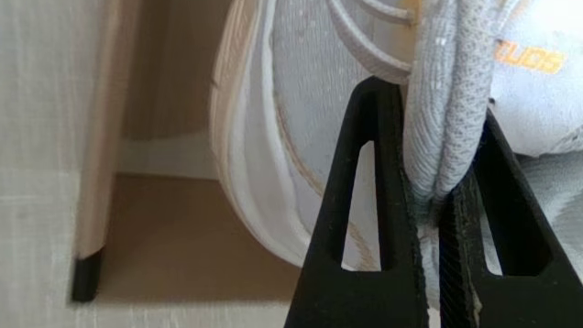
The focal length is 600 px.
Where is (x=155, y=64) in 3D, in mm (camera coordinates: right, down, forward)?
(-65, -49, 296)

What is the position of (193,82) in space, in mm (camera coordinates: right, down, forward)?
(-47, -41, 303)

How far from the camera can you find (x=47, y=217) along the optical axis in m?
0.32

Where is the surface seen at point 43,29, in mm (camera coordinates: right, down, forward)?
(-113, -62, 285)

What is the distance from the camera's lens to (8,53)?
284mm

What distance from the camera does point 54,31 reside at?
28.7cm

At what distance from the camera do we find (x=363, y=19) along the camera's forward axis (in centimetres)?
12.7

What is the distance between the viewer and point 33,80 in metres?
0.29

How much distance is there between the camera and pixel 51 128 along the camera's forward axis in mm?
302

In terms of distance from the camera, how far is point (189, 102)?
30.5 centimetres

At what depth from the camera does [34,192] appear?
0.31m

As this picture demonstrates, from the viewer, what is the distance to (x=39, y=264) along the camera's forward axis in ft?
1.07
